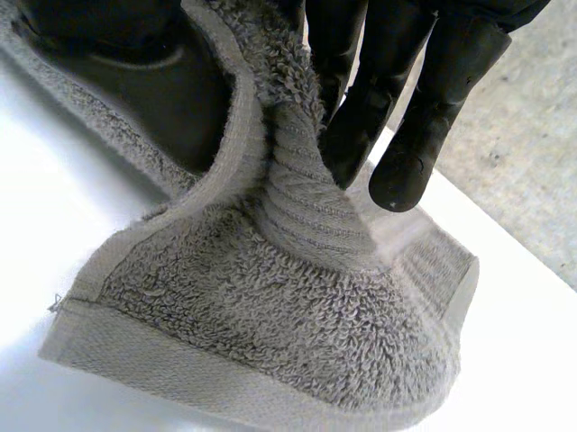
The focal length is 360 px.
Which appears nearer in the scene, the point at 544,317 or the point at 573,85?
the point at 544,317

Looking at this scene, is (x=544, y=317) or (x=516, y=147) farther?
(x=516, y=147)

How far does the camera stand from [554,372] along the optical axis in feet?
0.991

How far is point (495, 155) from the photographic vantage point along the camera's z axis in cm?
56.5

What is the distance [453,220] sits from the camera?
1.532 ft

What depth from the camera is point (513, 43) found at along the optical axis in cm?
52.1

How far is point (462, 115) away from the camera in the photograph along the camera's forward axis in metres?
0.577

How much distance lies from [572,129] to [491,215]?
0.164 meters

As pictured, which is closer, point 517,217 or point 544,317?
point 544,317

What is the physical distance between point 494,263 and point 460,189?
20.5cm

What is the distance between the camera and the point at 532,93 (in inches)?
20.51

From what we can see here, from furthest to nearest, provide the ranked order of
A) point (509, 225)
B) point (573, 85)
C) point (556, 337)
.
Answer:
1. point (509, 225)
2. point (573, 85)
3. point (556, 337)

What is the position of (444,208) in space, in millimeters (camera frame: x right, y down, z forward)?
(217, -6, 484)

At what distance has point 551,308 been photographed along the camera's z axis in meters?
0.425

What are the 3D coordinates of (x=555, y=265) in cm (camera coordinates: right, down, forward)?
(42.5, 8.3, 55.3)

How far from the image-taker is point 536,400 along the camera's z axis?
0.834 feet

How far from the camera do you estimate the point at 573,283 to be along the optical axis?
0.545 m

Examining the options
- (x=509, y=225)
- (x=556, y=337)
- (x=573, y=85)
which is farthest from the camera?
(x=509, y=225)

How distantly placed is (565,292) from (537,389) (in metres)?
0.322

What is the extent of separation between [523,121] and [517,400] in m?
0.447

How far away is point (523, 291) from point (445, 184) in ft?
0.705

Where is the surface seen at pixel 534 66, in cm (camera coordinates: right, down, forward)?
(36.3, -21.5, 51.3)

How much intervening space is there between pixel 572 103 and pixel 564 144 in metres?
0.058
